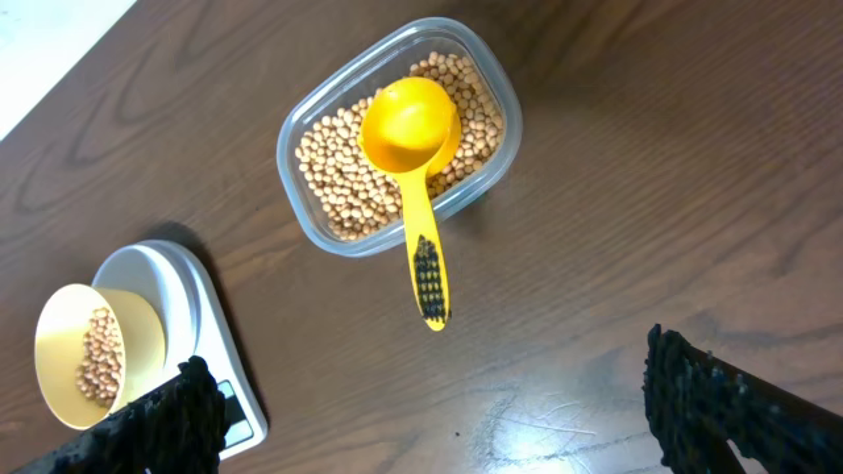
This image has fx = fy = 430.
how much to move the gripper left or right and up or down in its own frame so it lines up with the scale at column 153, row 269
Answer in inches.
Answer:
left: 9.5 inches / down: 4.7 inches
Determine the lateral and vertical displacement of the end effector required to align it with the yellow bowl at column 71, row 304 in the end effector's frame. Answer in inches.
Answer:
left: 12.2 inches / down: 5.6 inches
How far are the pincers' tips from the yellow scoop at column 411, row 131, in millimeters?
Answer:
215 millimeters
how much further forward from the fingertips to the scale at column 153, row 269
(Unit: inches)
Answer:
10.4 inches
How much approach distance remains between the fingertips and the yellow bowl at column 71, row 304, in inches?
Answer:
9.6 inches
